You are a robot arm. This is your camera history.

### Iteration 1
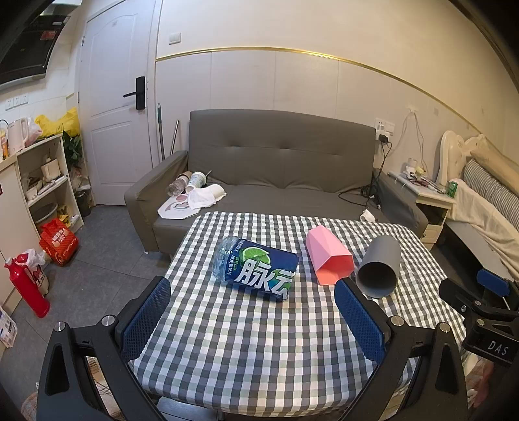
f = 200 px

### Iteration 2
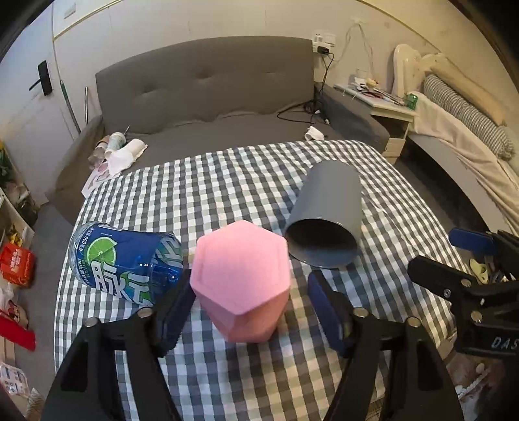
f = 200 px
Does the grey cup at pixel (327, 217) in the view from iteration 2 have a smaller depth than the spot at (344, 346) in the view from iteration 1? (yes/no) yes
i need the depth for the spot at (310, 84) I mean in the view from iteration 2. 861 mm
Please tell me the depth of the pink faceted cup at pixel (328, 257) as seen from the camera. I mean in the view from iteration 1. 270 mm
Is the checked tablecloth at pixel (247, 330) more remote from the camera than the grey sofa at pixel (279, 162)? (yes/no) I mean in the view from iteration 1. no
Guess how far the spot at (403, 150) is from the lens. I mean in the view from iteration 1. 1089 mm
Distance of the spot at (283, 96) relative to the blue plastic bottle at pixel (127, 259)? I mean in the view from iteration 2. 1056 mm
